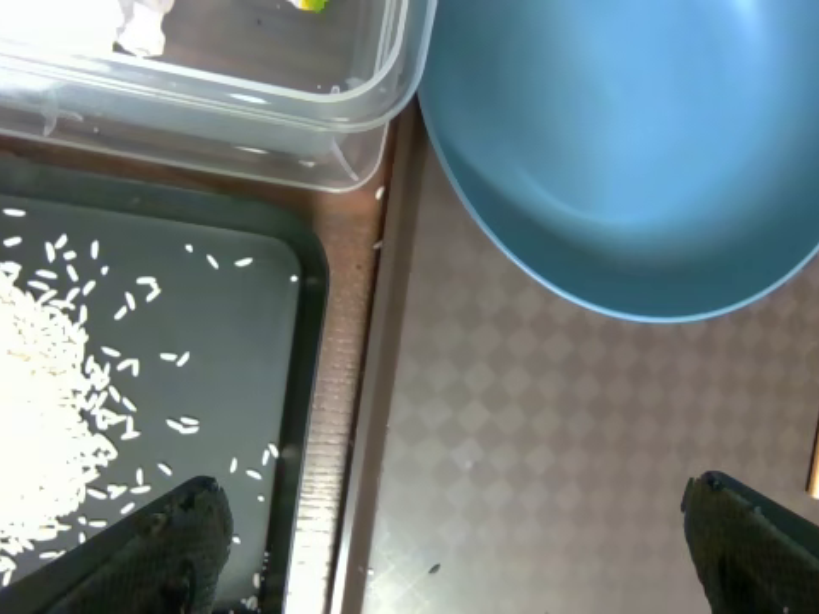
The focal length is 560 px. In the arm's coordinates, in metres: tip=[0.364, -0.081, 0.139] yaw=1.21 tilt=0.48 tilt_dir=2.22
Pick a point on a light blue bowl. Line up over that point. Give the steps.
Light blue bowl: pixel (650, 125)
Spot straight below the gripper: (357, 368)
Error right in the image ≈ 0.137 m
Error up in the image ≈ 0.113 m
Image right, in the arm's axes = (cos(yaw), sin(yaw)) = (cos(1.21), sin(1.21)) = (0.353, 0.936)
Image up, in the arm's axes = (-sin(yaw), cos(yaw)) = (-0.936, 0.353)
Move = error right · image right + error up · image up = 0.137 · (0.353, 0.936) + 0.113 · (-0.936, 0.353) = (-0.057, 0.168) m
Goal = tip + move = (0.364, -0.081) + (-0.057, 0.168) = (0.307, 0.087) m
Length of the move = √((-0.057)² + 0.168²) = 0.177 m
Lined up to begin with (within 0.02 m)? 0.177 ≥ 0.02, so no
